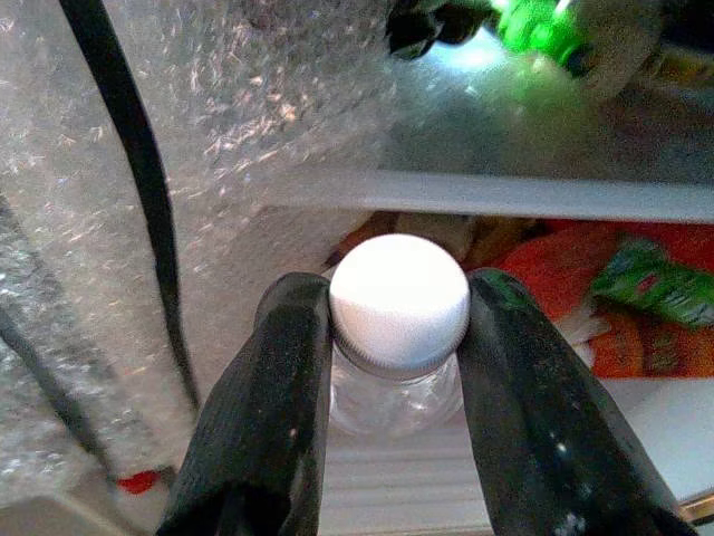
is the spot at pixel (x=210, y=321) more distant from the lens than the white cap at pixel (x=401, y=302)
Return a boolean. True
Farther one, the spot at pixel (x=27, y=89) or the spot at pixel (x=257, y=268)? spot at pixel (x=257, y=268)
Report the depth value at the spot at pixel (x=501, y=20). (Unit: mm) 504
